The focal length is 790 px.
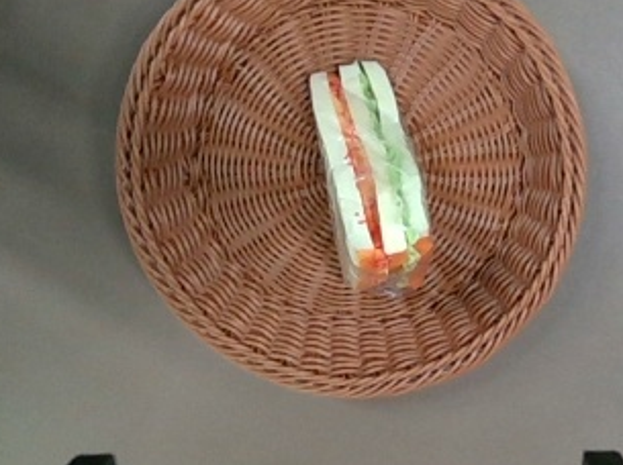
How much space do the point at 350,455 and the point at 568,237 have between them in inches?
9.50

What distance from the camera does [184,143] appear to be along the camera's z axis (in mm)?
543

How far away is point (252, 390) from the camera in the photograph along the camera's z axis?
0.601m

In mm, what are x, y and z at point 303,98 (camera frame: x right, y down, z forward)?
(-4, -89, 529)

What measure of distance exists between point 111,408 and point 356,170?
29.4cm

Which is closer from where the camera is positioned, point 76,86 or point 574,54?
point 574,54

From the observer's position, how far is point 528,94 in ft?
1.589

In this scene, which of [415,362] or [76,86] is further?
[76,86]

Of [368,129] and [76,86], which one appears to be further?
[76,86]

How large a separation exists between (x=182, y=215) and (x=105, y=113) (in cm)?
9.2

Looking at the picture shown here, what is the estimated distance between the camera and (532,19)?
45.4cm

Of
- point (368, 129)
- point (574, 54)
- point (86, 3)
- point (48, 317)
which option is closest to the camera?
point (368, 129)

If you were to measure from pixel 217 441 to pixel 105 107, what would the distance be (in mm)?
256

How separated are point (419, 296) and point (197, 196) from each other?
16.6 cm

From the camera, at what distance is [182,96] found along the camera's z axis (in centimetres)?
52.9

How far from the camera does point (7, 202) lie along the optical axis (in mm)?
599

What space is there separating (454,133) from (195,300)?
0.201 m

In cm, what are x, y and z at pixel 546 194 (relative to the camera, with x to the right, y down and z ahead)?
(15.1, -2.4, 49.2)

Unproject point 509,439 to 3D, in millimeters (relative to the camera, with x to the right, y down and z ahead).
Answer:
(147, 154, 576)

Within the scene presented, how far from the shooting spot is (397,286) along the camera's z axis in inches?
20.91

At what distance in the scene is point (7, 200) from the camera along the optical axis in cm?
59.9

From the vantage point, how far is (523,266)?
50.3 centimetres

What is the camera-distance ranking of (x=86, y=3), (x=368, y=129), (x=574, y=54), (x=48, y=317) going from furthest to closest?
1. (x=48, y=317)
2. (x=86, y=3)
3. (x=574, y=54)
4. (x=368, y=129)
